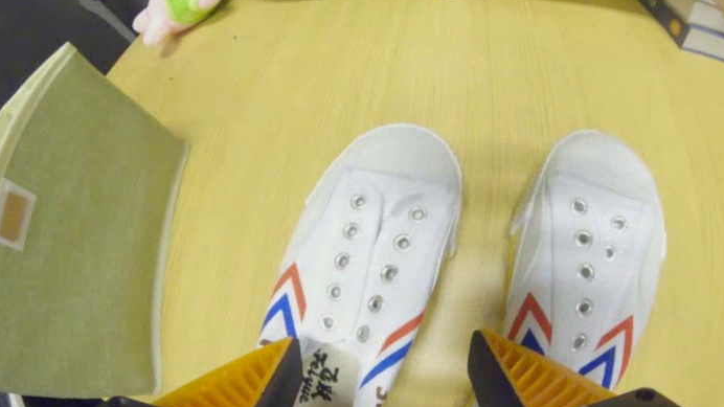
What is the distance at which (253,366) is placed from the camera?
0.115m

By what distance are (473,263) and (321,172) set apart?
0.123 meters

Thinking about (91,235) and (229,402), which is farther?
(91,235)

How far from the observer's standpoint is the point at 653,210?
131 mm

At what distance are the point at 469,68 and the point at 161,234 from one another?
304mm

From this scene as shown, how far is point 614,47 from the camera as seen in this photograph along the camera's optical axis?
19.9 cm

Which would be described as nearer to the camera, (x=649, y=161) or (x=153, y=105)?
(x=649, y=161)

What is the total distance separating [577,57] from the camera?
207 millimetres

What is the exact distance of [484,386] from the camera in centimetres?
10.5

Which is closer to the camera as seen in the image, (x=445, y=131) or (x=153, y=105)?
(x=445, y=131)

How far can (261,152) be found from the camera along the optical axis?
10.41 inches

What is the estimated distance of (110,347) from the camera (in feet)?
0.598

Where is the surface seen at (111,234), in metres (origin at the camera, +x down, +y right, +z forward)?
(0.027, -0.192, 0.203)

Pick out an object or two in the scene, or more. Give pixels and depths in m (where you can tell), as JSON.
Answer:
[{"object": "tabletop", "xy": [430, 78], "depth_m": 0.241}, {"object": "closed green storage box", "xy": [64, 233]}]

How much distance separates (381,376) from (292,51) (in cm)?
34.2

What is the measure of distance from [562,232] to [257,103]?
0.914 ft

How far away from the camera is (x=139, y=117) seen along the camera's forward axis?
0.735 ft

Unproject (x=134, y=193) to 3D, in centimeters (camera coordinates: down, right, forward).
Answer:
(-1.0, -18.6, 22.8)
